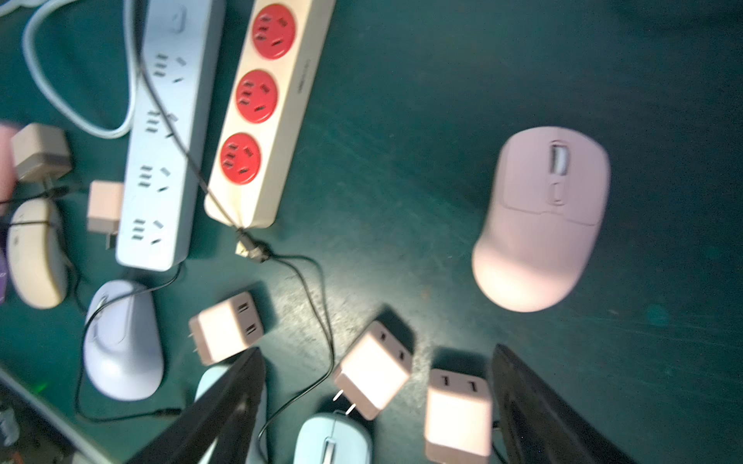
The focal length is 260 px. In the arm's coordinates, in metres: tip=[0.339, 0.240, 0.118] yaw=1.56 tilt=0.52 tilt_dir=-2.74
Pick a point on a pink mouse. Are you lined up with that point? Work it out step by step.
Pink mouse: at (550, 189)
Spot straight below the gripper: (411, 292)
Gap right in the picture ~ 0.081 m
Gap up in the picture ~ 0.068 m
Picture right, in the arm's axes = (cos(yaw), sin(yaw)) = (cos(1.56), sin(1.56)) = (0.011, 1.000)
Picture up, in the arm's axes = (-sin(yaw), cos(yaw)) = (-1.000, 0.011)
Move = gap right * picture right + gap up * picture up = 0.081 * (0.011, 1.000) + 0.068 * (-1.000, 0.011) = (-0.067, 0.082) m
Target = tip + move = (0.339, 0.240) + (-0.067, 0.082) = (0.272, 0.322) m
Length of the move = sqrt((-0.067)**2 + 0.082**2) = 0.106 m
Lined up (within 0.02 m)? 0.106 >= 0.02, so no
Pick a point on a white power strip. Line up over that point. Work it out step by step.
White power strip: at (287, 28)
Spot straight below the gripper: (411, 292)
Gap right in the picture ~ -0.083 m
Gap up in the picture ~ 0.177 m
Picture right, in the arm's axes = (cos(yaw), sin(yaw)) = (cos(1.56), sin(1.56)) = (0.011, 1.000)
Picture up, in the arm's axes = (-sin(yaw), cos(yaw)) = (-1.000, 0.011)
Move = gap right * picture right + gap up * picture up = -0.083 * (0.011, 1.000) + 0.177 * (-1.000, 0.011) = (-0.178, -0.081) m
Target = tip + move = (0.339, 0.240) + (-0.178, -0.081) = (0.161, 0.159) m
Length of the move = sqrt((-0.178)**2 + (-0.081)**2) = 0.196 m
Lined up before the move (within 0.02 m)? 0.196 >= 0.02, so no
